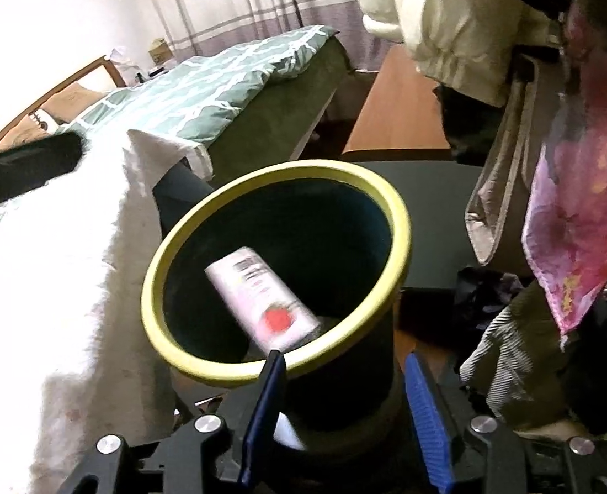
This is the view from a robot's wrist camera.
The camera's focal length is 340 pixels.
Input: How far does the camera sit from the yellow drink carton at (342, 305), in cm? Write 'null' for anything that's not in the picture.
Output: null
